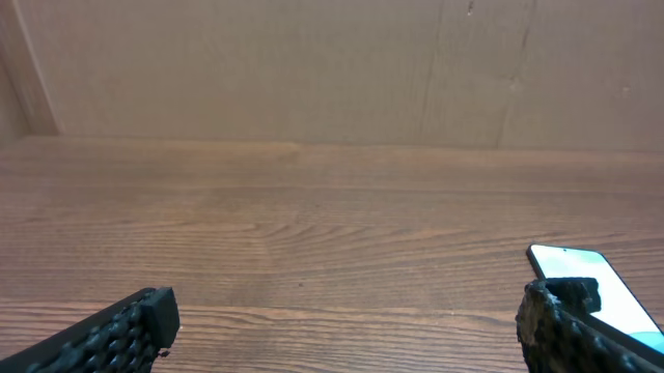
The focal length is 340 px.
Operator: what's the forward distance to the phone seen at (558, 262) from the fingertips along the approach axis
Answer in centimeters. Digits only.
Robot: 20.6
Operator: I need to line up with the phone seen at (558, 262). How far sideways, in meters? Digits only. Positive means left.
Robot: -0.234
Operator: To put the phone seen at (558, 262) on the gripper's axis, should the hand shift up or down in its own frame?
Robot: down
